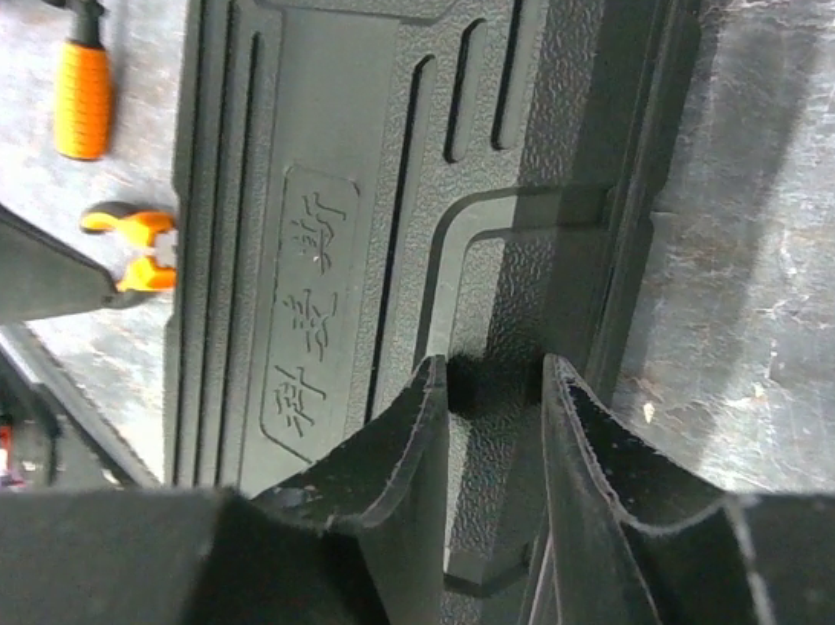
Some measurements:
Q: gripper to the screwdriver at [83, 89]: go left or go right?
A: left
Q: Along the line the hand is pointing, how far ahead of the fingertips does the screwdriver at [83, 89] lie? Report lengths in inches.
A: 9.1
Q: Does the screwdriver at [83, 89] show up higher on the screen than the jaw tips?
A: yes
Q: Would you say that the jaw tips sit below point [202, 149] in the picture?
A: yes
